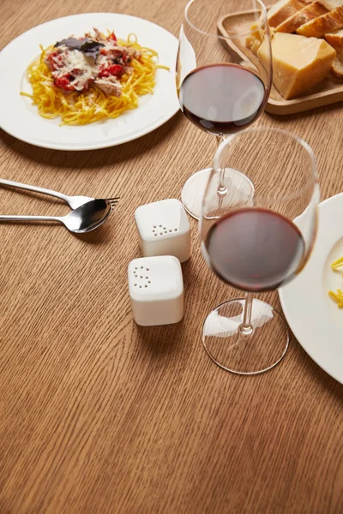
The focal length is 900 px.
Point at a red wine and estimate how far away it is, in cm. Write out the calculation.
Position in the image: (255, 249)
Endpoints: (205, 245), (303, 254)
Apparent span = √((303 - 205)² + (254 - 245)²) = 98 px
Actual span ≈ 8.5 cm
Depth = focal length · actual span / apparent span = 900 · 8.5 / 98 = 78.1 cm
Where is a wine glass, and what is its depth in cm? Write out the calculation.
Position in the image: (256, 240)
Endpoints: (241, 373), (270, 128)
Apparent span = √((270 - 241)² + (373 - 128)²) = 247 px
Actual span ≈ 21.6 cm
Depth = focal length · actual span / apparent span = 900 · 21.6 / 247 = 78.7 cm
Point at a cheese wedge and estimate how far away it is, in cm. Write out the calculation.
Position in the image: (297, 62)
Endpoints: (262, 62), (333, 60)
Apparent span = √((333 - 262)² + (62 - 60)²) = 71 px
Actual span ≈ 8.6 cm
Depth = focal length · actual span / apparent span = 900 · 8.6 / 71 = 109.0 cm
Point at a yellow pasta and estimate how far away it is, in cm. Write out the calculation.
Position in the image: (94, 96)
Endpoints: (22, 94), (168, 68)
Apparent span = √((168 - 22)² + (94 - 68)²) = 148 px
Actual span ≈ 18.2 cm
Depth = focal length · actual span / apparent span = 900 · 18.2 / 148 = 110.7 cm
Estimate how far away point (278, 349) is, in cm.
88.7
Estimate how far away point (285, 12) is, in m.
1.167
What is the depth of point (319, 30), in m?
1.149
